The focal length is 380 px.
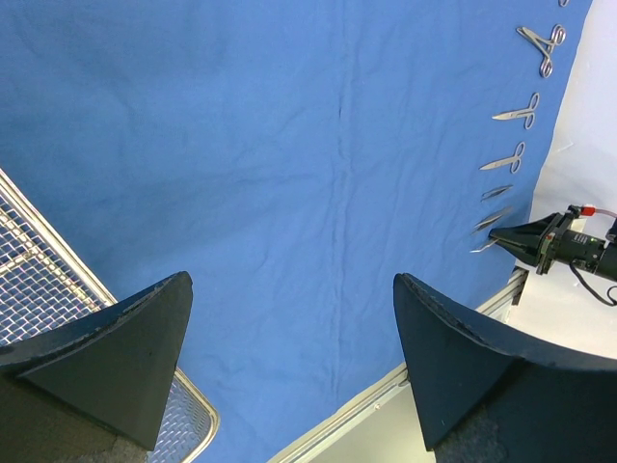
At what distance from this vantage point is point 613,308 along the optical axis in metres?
0.750

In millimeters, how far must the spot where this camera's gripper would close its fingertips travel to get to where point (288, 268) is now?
229

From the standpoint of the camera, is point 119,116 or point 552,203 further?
point 552,203

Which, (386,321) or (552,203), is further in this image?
(552,203)

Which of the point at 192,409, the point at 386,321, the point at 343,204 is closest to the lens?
the point at 192,409

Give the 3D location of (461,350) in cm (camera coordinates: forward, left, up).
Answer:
(8.5, -3.5, -2.6)

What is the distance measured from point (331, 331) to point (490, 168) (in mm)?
352

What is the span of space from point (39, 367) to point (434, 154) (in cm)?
46.8

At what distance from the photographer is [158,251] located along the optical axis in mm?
284

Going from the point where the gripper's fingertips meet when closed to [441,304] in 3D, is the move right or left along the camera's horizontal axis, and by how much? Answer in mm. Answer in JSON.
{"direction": "right", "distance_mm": 43}

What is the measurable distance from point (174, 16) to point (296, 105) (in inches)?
4.43

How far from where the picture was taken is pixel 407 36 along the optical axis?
1.206ft

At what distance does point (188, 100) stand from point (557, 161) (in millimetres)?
775

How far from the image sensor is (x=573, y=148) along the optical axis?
28.85 inches

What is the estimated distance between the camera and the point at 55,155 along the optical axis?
222 mm

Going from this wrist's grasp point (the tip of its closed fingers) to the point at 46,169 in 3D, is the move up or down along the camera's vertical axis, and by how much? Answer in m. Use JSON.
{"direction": "up", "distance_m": 0.056}

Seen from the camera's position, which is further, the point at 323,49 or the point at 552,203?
the point at 552,203

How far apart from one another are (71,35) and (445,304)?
0.775ft

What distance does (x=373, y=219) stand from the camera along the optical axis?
435mm

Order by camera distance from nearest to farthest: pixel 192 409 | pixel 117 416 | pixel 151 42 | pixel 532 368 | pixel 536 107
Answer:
pixel 532 368
pixel 117 416
pixel 151 42
pixel 192 409
pixel 536 107

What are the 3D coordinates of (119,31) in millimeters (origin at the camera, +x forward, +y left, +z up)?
(220, 110, 120)

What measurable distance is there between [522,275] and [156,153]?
860 mm

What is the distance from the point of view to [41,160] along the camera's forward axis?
0.719 ft

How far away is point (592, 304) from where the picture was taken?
0.776 meters

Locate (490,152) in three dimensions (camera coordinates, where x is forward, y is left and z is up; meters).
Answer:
(0.558, -0.272, 0.123)

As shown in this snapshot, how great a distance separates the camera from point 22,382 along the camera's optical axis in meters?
0.061

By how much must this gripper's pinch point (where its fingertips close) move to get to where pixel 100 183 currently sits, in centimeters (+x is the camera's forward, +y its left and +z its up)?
(9.4, 12.8, 5.1)
